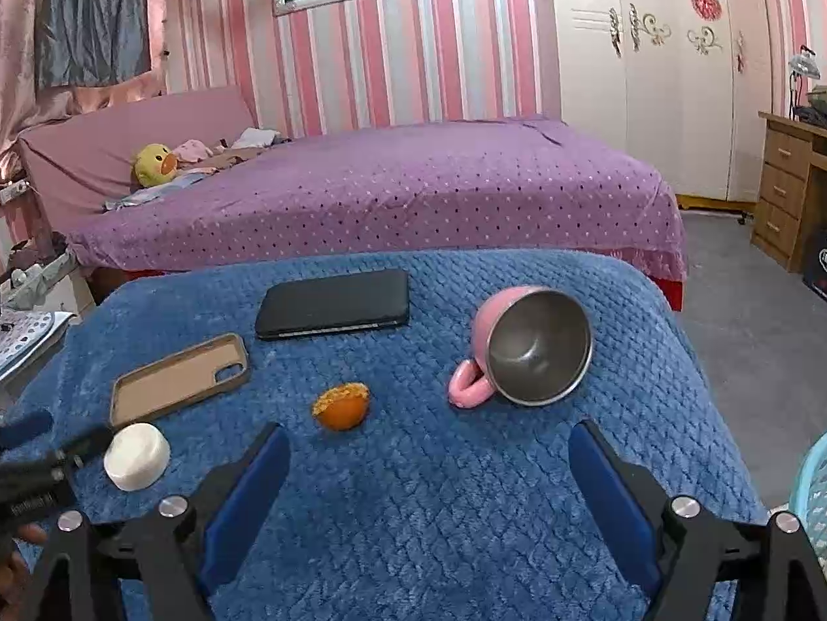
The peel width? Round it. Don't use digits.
four centimetres

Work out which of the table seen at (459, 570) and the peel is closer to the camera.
the table

